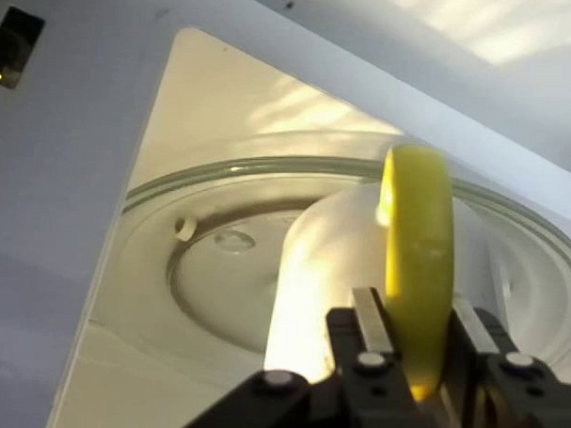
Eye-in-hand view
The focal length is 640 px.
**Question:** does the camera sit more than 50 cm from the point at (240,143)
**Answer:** No.

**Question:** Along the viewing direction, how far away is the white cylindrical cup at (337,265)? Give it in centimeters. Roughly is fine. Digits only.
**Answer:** 19

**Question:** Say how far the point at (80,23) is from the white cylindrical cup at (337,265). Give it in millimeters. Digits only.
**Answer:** 104

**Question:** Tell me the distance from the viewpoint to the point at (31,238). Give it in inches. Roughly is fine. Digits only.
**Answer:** 6

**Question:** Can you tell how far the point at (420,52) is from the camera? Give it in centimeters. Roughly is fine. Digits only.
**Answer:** 27

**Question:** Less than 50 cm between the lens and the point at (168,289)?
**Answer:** Yes.

